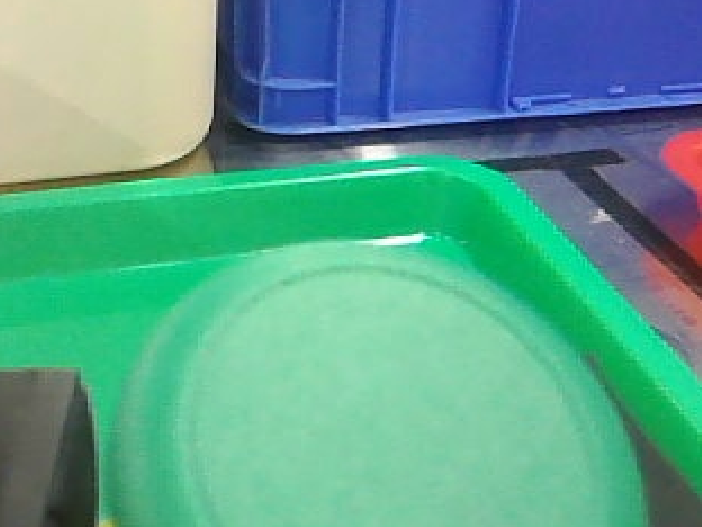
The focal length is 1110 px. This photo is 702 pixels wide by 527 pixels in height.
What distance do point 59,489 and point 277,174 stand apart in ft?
1.257

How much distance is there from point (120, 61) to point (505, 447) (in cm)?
44.0

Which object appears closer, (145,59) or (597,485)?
(597,485)

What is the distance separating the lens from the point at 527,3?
571mm

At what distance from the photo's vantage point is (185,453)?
0.264ft

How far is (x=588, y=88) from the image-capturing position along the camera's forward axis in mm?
609

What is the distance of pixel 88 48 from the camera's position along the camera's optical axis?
0.486 meters

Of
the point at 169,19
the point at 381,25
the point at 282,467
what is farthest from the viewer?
the point at 381,25

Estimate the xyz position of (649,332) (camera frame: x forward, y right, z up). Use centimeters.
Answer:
(38.3, 9.9, -2.2)

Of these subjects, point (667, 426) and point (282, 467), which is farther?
point (667, 426)

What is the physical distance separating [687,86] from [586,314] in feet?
0.897

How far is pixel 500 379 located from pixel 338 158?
0.480m

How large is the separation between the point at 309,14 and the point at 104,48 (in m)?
0.107

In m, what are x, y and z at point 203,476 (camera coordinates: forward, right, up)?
(0.080, -0.010, -0.015)

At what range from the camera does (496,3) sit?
22.27 inches

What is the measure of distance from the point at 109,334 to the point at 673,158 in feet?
0.854

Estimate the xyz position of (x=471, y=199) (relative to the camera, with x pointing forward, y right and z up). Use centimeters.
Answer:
(47.9, 5.1, 2.8)

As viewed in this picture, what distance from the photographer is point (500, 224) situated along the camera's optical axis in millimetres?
460

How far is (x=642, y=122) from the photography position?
2.017 ft

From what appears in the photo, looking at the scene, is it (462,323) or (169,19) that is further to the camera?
(169,19)

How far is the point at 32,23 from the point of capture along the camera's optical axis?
47.1 centimetres

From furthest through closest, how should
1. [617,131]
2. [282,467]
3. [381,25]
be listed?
[617,131]
[381,25]
[282,467]

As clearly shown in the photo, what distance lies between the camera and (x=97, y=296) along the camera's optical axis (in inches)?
17.35
